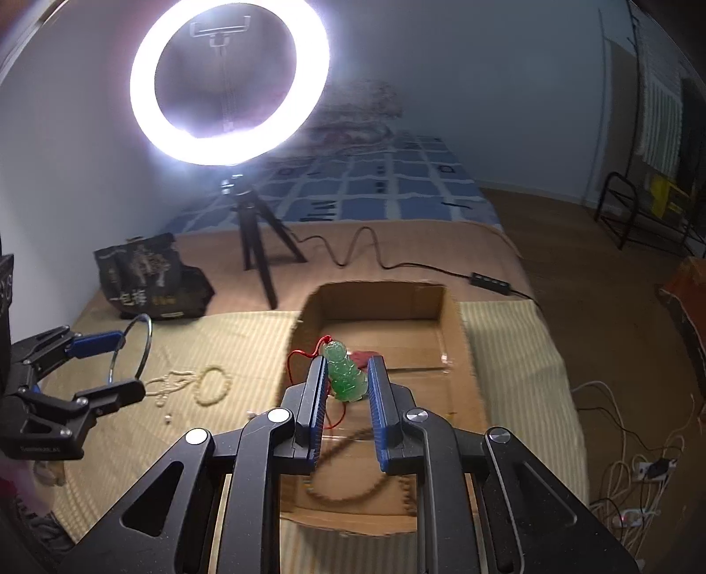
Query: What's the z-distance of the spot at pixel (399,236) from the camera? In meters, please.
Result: 0.512m
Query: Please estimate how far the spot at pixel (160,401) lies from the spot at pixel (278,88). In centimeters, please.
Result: 42.7cm
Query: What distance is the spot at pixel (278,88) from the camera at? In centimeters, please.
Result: 24.3cm
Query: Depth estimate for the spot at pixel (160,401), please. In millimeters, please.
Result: 287mm
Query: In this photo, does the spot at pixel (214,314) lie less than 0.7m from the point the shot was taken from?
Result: Yes
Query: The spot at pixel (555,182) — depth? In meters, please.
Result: 1.288m
